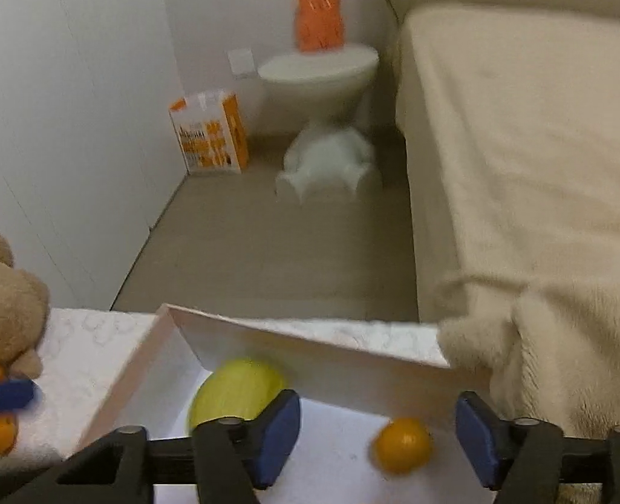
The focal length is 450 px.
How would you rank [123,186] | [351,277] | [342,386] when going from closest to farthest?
[342,386] < [351,277] < [123,186]

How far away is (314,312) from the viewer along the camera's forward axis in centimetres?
112.8

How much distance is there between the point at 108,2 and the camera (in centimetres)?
119.2

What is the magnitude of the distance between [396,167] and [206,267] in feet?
2.358

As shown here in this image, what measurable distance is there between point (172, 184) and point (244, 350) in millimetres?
1521

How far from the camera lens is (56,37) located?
0.987 metres

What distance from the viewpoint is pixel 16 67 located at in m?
0.853

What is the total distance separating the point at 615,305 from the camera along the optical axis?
0.134 meters

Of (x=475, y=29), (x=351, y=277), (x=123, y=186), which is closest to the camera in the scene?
(x=475, y=29)

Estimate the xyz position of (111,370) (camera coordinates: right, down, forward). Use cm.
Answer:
(-15.1, 8.4, 31.1)

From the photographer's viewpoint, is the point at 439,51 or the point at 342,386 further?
the point at 439,51

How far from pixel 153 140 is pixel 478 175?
1353mm

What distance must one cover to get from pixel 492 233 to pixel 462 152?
155mm

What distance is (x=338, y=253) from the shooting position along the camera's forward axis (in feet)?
4.178

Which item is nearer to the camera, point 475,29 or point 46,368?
point 46,368

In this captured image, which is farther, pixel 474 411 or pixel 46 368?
pixel 46 368

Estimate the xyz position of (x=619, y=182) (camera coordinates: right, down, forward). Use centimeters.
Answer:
(29.7, -7.6, 37.0)

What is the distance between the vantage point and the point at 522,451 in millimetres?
75

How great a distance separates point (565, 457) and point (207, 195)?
63.55 inches

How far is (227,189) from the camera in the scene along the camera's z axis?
162.9 cm

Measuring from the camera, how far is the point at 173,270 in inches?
52.51

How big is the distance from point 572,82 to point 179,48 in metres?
1.497

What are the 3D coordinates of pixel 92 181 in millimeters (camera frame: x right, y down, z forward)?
(-625, -211, 1197)
